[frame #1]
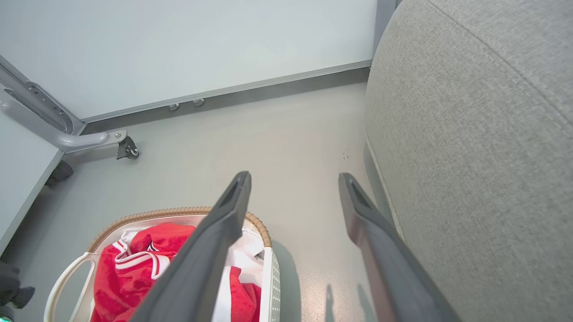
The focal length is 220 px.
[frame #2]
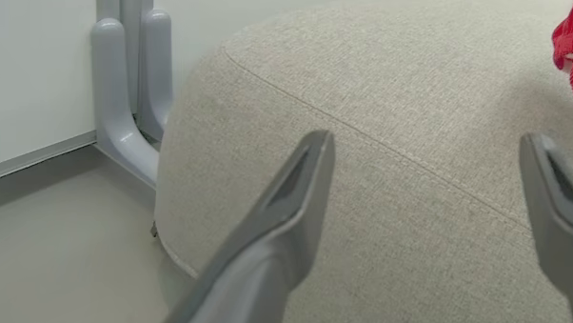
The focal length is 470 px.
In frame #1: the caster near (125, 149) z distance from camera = 65 cm
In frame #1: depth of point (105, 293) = 30 cm
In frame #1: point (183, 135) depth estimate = 71 cm
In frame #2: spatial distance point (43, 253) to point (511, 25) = 66 cm
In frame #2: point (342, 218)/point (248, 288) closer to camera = Point (248, 288)
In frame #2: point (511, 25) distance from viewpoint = 54 cm
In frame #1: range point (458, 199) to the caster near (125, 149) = 79 cm
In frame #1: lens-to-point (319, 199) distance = 49 cm
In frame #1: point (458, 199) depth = 17 cm
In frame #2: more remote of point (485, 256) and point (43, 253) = Point (43, 253)
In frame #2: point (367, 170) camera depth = 35 cm
